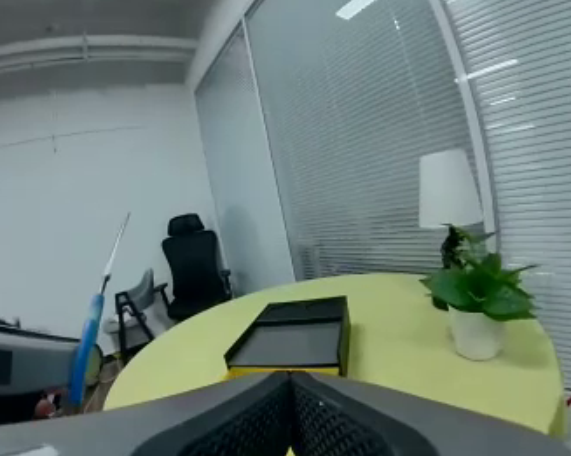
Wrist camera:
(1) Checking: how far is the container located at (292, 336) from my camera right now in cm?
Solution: Around 49.0 cm
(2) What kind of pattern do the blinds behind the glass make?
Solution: They make a pattern of thin, closely spaced horizontal lines.
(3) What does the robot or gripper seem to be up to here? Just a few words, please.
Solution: Possibly handling a tabletop box
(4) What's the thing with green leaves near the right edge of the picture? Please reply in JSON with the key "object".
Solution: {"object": "potted plant"}
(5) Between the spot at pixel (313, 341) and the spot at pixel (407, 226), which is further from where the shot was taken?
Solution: The spot at pixel (407, 226)
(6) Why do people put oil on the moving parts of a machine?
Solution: Oil reduces friction, so the parts move smoothly and wear out more slowly.
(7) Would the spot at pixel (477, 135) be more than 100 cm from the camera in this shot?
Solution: No
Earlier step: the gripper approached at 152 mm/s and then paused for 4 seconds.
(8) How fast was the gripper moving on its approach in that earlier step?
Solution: It was approaching at 152 mm/s.
